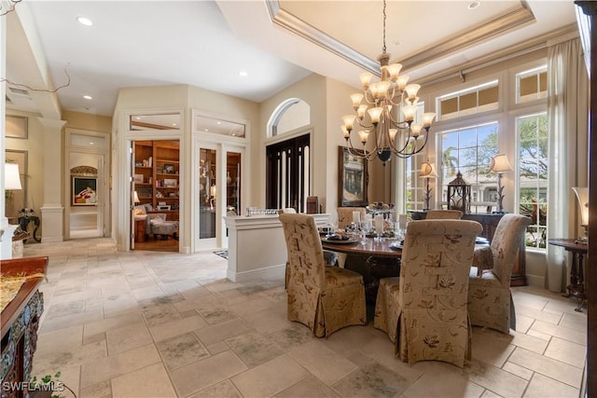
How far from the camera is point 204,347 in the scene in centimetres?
207

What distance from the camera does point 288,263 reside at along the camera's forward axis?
274cm

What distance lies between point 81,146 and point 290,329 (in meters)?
8.07

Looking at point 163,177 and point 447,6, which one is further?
point 163,177

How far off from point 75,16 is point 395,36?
4169 millimetres

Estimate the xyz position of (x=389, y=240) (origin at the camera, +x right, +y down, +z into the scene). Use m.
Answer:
(0.93, 0.42, 2.75)

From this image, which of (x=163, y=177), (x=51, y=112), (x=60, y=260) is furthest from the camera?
(x=163, y=177)

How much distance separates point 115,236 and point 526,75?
332 inches

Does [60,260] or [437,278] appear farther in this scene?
[60,260]

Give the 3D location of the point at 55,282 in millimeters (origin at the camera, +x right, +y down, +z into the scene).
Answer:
(-3175, 1097, 3516)

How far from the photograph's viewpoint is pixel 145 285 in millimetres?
3451

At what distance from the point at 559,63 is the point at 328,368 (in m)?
4.33

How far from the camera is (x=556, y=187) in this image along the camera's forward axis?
10.7 feet

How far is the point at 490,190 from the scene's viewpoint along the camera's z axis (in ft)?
13.1

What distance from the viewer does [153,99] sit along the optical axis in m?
5.46

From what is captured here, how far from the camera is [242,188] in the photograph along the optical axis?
6230 millimetres

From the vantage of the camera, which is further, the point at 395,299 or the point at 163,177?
the point at 163,177

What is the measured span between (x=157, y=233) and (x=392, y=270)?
245 inches

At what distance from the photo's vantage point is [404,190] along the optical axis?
4852 mm

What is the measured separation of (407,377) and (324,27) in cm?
390

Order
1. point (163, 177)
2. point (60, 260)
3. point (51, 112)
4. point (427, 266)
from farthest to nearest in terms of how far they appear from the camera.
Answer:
1. point (163, 177)
2. point (51, 112)
3. point (60, 260)
4. point (427, 266)

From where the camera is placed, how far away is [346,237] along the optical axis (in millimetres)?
2674

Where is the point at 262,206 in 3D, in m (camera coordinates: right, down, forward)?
(-0.83, 0.17, 6.25)
